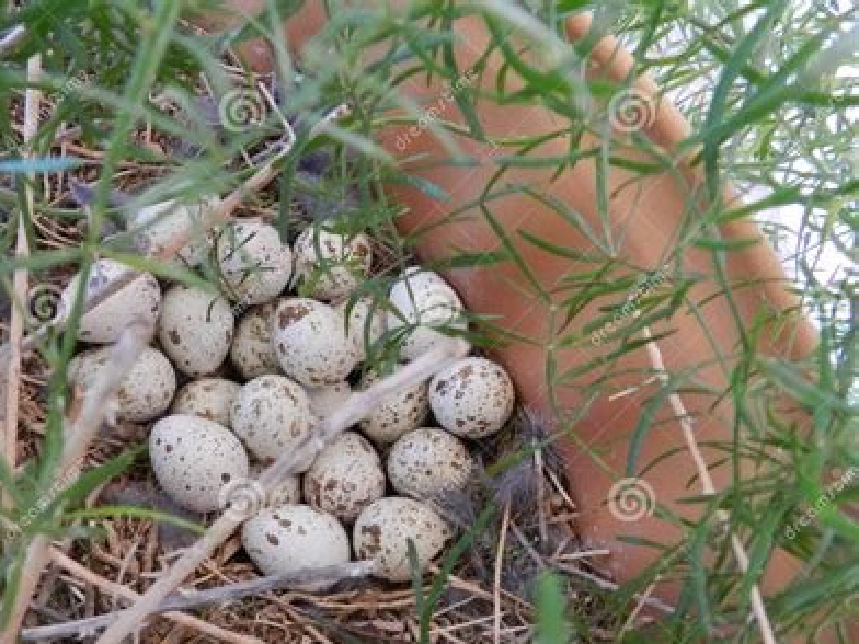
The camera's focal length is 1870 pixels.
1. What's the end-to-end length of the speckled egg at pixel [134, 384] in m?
~0.030 m.
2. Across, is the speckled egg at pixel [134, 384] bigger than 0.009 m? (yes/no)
Yes.
